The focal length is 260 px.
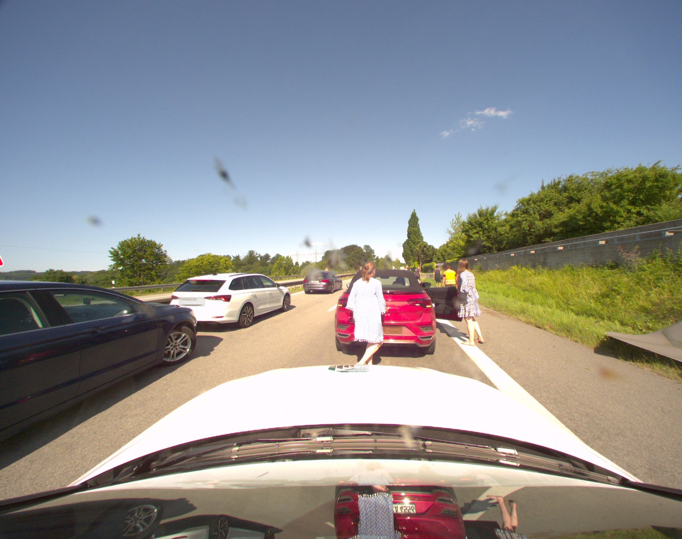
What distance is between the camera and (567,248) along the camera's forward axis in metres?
12.3

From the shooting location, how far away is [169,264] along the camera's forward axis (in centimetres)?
3439

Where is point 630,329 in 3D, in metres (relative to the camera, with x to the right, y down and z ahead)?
(7.16, 1.53, 6.40)

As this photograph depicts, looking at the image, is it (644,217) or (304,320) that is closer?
(304,320)

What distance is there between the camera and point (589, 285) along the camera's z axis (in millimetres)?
9422

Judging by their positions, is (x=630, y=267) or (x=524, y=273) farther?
(x=524, y=273)

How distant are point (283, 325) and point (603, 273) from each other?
11735 millimetres

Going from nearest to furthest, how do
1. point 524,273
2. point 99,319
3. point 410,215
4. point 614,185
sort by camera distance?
point 99,319 → point 614,185 → point 524,273 → point 410,215

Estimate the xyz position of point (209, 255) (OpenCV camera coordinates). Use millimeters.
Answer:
(-22360, -2090, 41994)

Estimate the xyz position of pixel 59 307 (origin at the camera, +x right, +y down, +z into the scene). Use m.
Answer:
(-2.98, 0.41, 2.66)

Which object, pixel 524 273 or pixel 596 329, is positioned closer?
pixel 596 329

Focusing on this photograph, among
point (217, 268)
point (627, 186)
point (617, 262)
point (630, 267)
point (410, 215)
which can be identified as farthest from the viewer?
point (410, 215)

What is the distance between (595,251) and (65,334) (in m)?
16.1

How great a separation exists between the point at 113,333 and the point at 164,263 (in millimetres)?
36936

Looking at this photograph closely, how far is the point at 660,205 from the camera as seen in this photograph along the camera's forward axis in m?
10.3

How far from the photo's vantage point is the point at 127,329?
127 inches

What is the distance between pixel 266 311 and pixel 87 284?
17.0ft

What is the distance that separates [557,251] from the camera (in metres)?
13.5

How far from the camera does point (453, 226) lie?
128 feet

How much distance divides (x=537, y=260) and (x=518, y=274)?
4.54 ft

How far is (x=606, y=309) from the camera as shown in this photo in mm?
7634

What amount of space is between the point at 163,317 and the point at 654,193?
17.7 metres

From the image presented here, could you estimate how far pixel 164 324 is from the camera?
3883 millimetres
